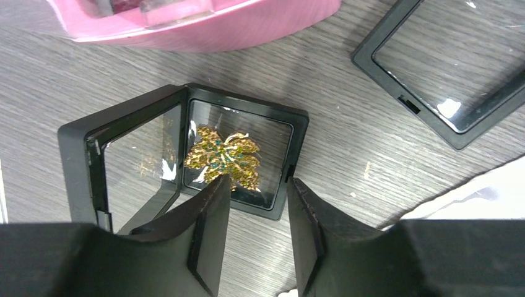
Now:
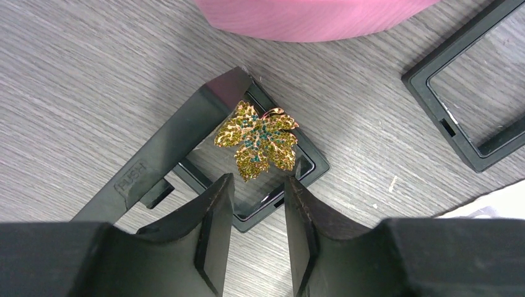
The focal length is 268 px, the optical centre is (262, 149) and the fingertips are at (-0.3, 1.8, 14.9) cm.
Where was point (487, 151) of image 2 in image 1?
[465, 126]
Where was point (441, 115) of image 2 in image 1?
[397, 91]
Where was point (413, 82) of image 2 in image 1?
[356, 60]
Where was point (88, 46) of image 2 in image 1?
[67, 74]
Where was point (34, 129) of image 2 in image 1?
[47, 148]
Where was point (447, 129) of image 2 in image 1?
[409, 106]
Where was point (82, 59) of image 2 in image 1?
[65, 85]
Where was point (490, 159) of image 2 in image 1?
[471, 134]
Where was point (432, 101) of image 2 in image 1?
[383, 77]
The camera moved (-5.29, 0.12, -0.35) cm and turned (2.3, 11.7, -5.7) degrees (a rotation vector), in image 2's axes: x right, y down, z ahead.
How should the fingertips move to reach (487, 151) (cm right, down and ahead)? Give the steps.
Same point in image 1: (465, 126)
Lens distortion: small
With the camera's turn undone = (465, 126) rotated by (-2.3, -11.7, 5.7) degrees = (390, 154)
Shift in x = 390 - 487 = -97 px
Pixels from centre = 390 - 262 = 128 px
Depth = (focal length · move right - pixels from centre · move ahead) / shift = (268 · (-5.29) - 128 · (-0.35)) / (-97) = (-1417.72 - (-44.8)) / (-97) = -1372.92 / (-97) = 14.2 cm
Right of the camera ≈ 12.1 cm
Down from the camera ≈ 0.1 cm
From the fingertips = (right, down, depth) - fingertips = (12.1, 0.1, 14.2) - (-0.3, 1.8, 14.9) = (12.4, -1.7, -0.7) cm
Between the fingers? no
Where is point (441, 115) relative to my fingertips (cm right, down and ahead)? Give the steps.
Same point in image 1: (397, 91)
Lens distortion: small
With the camera's turn undone = (397, 91) rotated by (-2.3, -11.7, 5.7) degrees = (337, 116)
Shift in x = 337 - 441 = -104 px
Pixels from centre = 337 - 262 = 75 px
Depth = (focal length · move right - pixels from centre · move ahead) / shift = (268 · (-5.29) - 75 · (-0.35)) / (-104) = (-1417.72 - (-26.25)) / (-104) = -1391.47 / (-104) = 13.4 cm
Right of the camera = (x - centre x) · depth / focal length = (441 - 262) · 13.4 / 268 = 8.9 cm
Down from the camera = (y - centre y) · depth / focal length = (115 - 149) · 13.4 / 268 = -1.7 cm
From the fingertips = (right, down, depth) - fingertips = (8.9, -1.7, 13.4) - (-0.3, 1.8, 14.9) = (9.2, -3.5, -1.5) cm
Between the fingers? no
